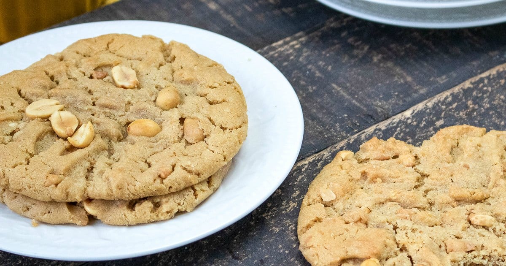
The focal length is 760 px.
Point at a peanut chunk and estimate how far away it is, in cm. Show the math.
Position in the image: (43, 108)
Opposite edges: (25, 112), (63, 104)
Size in the image = √((63 - 25)² + (112 - 104)²) = 39 px
Real size ≈ 1.5 cm
Distance = focal length · real size / size in the image = 760 · 1.5 / 39 = 29.2 cm
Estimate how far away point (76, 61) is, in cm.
32.5
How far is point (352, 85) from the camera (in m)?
0.374
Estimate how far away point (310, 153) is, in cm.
33.4
